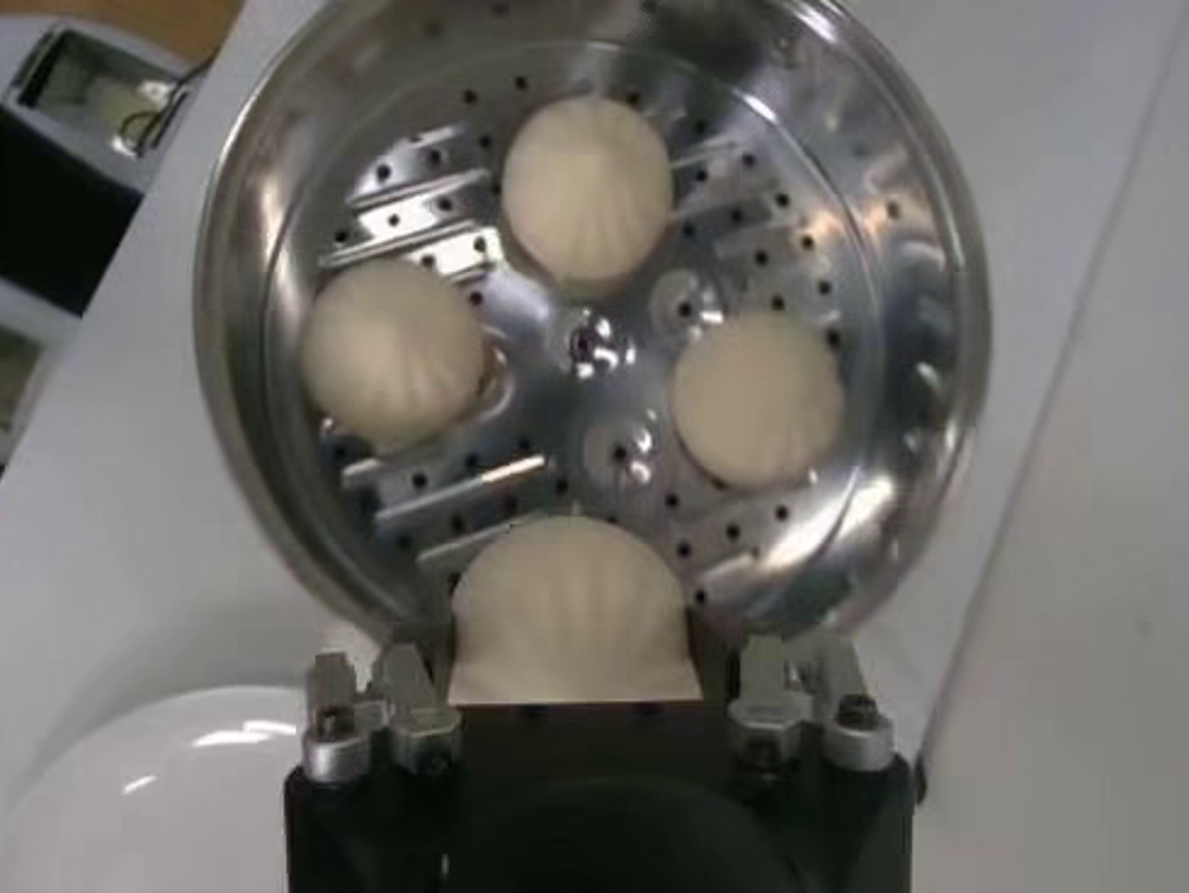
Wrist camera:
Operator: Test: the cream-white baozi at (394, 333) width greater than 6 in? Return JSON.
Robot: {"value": false}
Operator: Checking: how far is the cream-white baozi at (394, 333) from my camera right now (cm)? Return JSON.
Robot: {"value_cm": 31.8}
